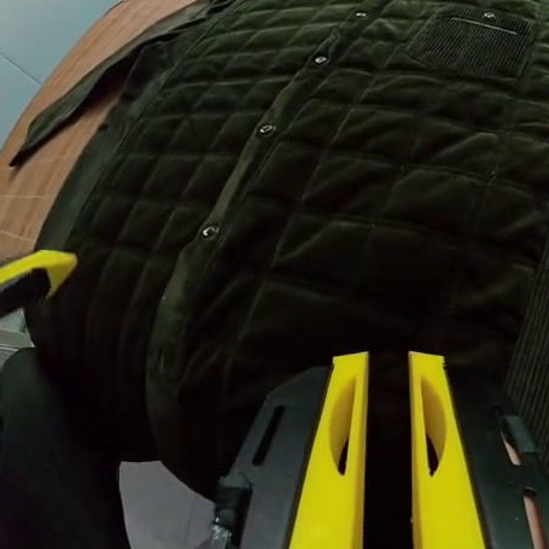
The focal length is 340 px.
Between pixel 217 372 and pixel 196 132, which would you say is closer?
pixel 217 372

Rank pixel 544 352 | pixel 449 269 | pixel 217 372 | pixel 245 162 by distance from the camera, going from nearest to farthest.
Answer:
pixel 544 352 → pixel 449 269 → pixel 217 372 → pixel 245 162

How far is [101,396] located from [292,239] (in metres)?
0.23

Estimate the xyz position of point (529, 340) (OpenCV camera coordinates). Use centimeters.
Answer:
(13.4, 2.9, 14.1)

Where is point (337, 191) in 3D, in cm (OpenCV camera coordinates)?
(3.9, -5.7, 22.8)

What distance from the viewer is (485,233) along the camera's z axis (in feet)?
0.57

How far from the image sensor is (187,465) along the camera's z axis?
236 millimetres

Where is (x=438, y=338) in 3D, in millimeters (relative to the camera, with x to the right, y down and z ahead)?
(88, 32, 166)

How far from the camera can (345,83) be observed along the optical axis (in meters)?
0.27

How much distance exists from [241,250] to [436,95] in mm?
183

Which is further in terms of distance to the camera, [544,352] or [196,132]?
[196,132]

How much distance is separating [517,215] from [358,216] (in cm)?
9.9

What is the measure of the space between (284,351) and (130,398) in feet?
0.52

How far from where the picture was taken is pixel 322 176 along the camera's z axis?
0.24 metres

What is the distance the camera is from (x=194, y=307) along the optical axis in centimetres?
24.4

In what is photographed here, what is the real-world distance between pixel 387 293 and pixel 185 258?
154 millimetres

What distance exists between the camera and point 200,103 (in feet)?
1.11

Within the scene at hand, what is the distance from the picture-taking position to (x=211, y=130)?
0.31m

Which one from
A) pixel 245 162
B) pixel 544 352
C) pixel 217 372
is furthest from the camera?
pixel 245 162

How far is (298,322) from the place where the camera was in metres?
0.21

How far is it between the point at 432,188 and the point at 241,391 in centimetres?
17.7

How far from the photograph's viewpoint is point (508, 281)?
0.519ft

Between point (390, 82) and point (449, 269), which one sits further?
point (390, 82)
